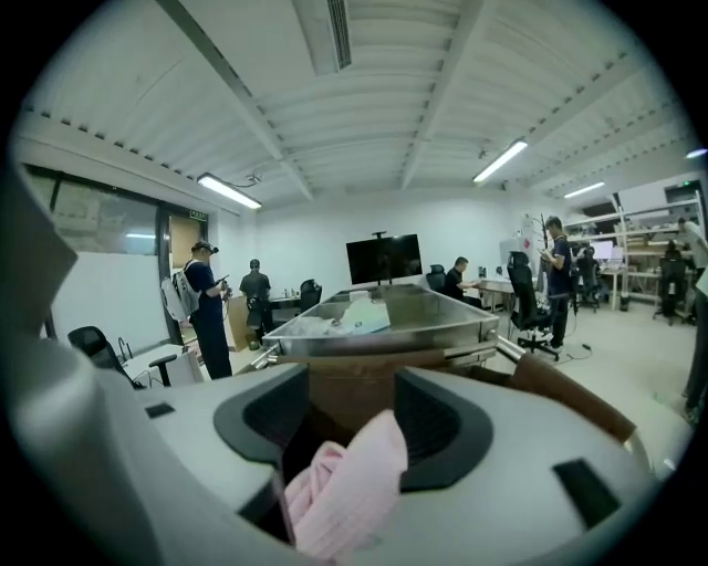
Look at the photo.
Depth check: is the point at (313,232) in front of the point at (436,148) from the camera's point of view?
Nope.
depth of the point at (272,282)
3.41 meters.
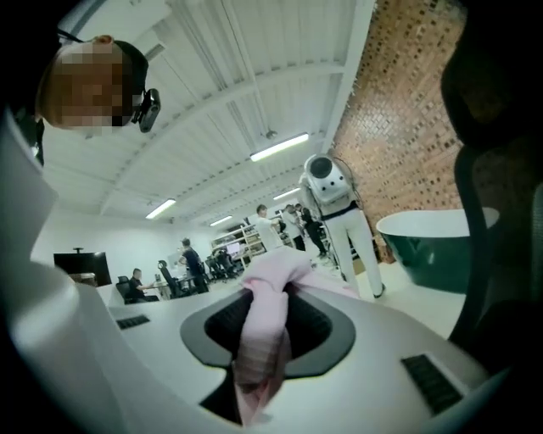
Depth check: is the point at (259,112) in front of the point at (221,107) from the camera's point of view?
Nope.
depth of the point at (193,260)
2.42 meters.
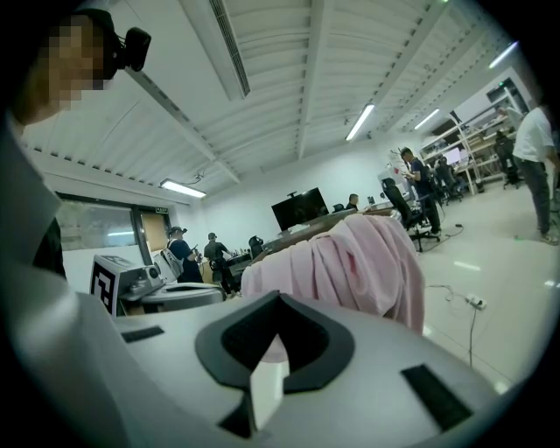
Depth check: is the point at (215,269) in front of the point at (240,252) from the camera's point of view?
Yep.
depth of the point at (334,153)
3.47 meters.
